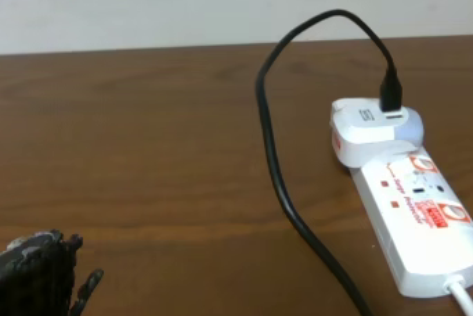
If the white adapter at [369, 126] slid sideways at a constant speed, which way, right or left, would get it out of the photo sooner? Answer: Right.
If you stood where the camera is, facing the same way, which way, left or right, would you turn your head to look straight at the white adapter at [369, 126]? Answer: Right.
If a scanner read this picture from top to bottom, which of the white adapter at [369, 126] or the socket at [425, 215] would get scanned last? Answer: The socket.
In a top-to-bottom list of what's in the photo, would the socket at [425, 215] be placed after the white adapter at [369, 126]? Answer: Yes.
